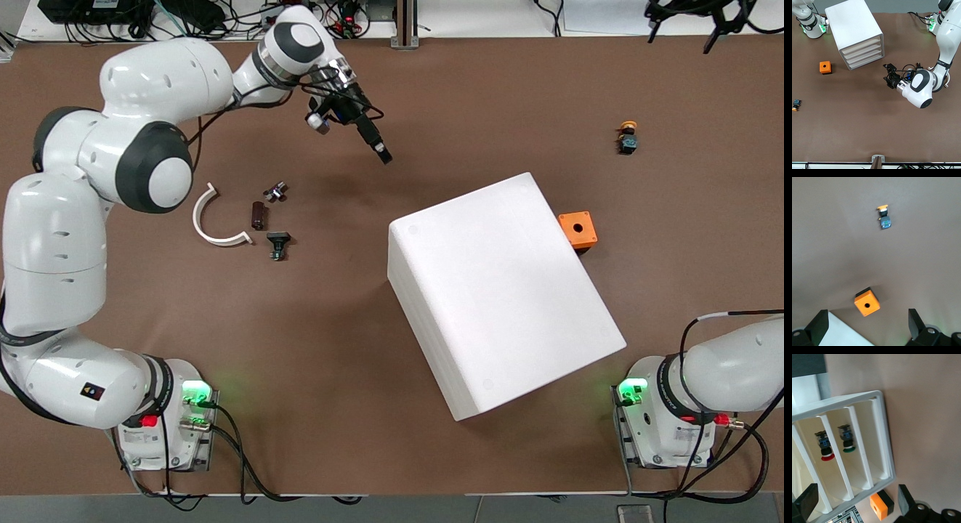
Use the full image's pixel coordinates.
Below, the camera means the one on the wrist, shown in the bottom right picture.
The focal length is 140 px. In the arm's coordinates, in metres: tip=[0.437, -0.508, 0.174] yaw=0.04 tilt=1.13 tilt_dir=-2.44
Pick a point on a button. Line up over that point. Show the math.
Button: at (825, 448)
Going straight down, the gripper lands at: (948, 441)
Offset right in the image ≈ -0.208 m
Offset up in the image ≈ -0.093 m
Image right, in the arm's axes = (cos(yaw), sin(yaw)) = (cos(0.04), sin(0.04)) = (0.999, 0.040)
Image up, in the arm's axes = (-sin(yaw), cos(yaw)) = (-0.040, 0.999)
Move = offset right * image right + offset up * image up = -0.208 * (0.999, 0.040) + (-0.093) * (-0.040, 0.999) = (-0.204, -0.101) m
New position = tip + move = (0.437, -0.508) + (-0.204, -0.101) = (0.233, -0.609) m
Length of the move = sqrt((-0.204)^2 + (-0.101)^2) = 0.228 m
Lined up to begin with (within 0.02 m)? 0.228 >= 0.02, so no
